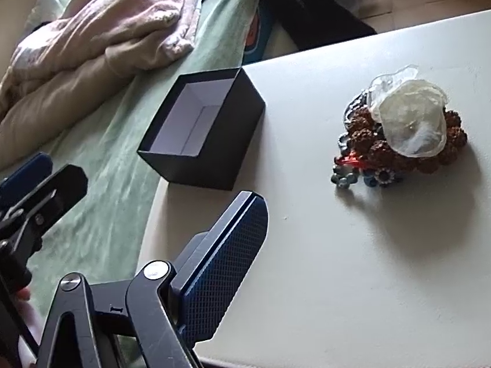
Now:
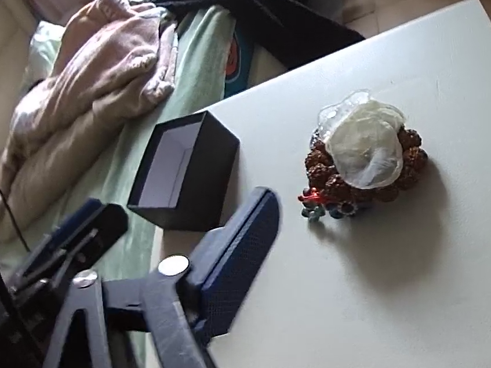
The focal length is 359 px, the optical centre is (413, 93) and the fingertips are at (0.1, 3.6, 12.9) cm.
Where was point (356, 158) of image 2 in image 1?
[401, 129]
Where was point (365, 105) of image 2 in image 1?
[413, 82]
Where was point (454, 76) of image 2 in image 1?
out of view
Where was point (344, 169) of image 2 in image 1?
[390, 136]
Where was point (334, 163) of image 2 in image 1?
[381, 130]
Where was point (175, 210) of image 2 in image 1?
[193, 160]
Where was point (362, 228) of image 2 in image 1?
[393, 199]
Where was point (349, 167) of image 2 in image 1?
[395, 136]
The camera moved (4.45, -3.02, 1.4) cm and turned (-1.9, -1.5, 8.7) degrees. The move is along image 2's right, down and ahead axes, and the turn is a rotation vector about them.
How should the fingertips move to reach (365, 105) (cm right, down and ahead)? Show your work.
In image 1: (413, 82)
Lens distortion: small
Without the rotation = (413, 82) rotated by (1.9, 1.5, -8.7) degrees = (420, 70)
Disparity in x = 420 − 365 = 55 px
Pixels from centre = 420 − 413 = 7 px
Depth = (focal length × move right − pixels from centre × move ahead) / disparity = (359 × 4.45 − 7 × 1.4) / 55 = (1597.55 − 9.8) / 55 = 1587.75 / 55 = 28.9 cm
Right of the camera = (x − centre x) × depth / focal length = (365 − 413) × 28.9 / 359 = -3.9 cm
Down from the camera = (y − centre y) × depth / focal length = (105 − 93) × 28.9 / 359 = 1.0 cm
Offset = (right, down, depth) − fingertips = (-3.9, 1.0, 28.9) − (0.1, 3.6, 12.9) = (-4.0, -2.6, 16.0) cm
Between the fingers? no
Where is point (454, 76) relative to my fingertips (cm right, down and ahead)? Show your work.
In image 1: out of view, so can't triangulate
Depth by eye ≈ 32.6 cm
Right of the camera = (x − centre x) × depth / focal length = (454 − 413) × 32.6 / 359 = 3.7 cm
Down from the camera = (y − centre y) × depth / focal length = (76 − 93) × 32.6 / 359 = -1.5 cm
Offset = (right, down, depth) − fingertips = (3.7, -1.5, 32.6) − (0.1, 3.6, 12.9) = (3.6, -5.1, 19.7) cm
Between the fingers? no
